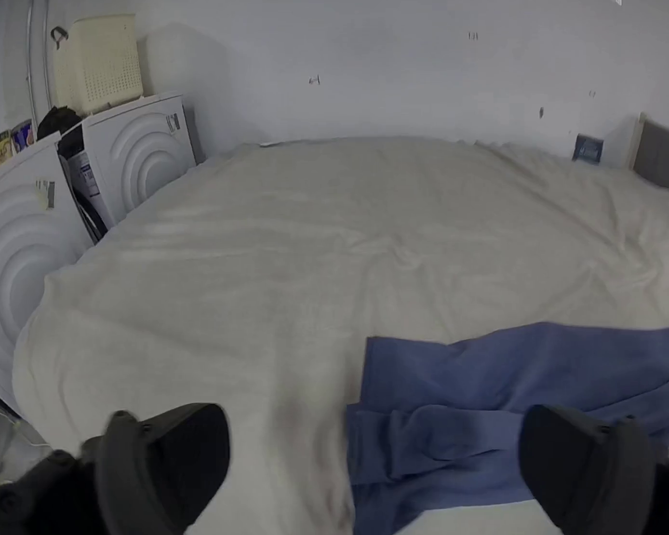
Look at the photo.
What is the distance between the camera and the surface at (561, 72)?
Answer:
27.0 inches
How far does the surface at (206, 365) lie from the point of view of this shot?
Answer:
10.5 inches
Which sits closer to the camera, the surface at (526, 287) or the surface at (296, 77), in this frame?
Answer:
the surface at (526, 287)
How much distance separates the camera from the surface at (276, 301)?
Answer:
12.9 inches
